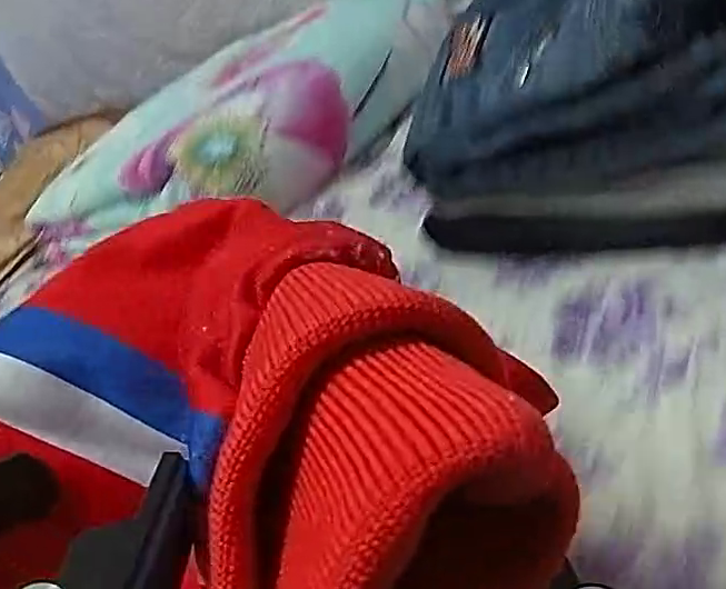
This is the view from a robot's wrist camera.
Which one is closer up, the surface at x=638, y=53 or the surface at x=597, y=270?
surface at x=638, y=53

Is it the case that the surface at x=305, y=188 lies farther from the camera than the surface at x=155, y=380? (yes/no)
Yes

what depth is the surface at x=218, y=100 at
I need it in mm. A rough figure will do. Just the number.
637

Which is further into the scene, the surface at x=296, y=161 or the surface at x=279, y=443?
surface at x=296, y=161

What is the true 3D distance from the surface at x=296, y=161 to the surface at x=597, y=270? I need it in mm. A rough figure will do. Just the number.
305

